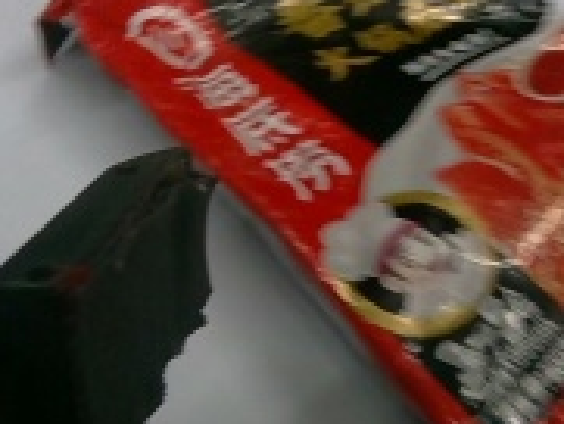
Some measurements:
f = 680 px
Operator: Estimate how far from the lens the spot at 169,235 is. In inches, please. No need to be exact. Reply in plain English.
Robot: Somewhere near 3 in.
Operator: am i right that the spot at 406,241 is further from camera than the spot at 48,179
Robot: No
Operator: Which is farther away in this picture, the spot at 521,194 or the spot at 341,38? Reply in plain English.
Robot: That would be the spot at 341,38.
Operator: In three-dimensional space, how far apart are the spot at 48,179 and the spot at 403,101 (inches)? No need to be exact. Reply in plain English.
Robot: Looks like 4 in.
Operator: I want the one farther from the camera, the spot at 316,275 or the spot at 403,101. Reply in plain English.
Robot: I think the spot at 403,101.
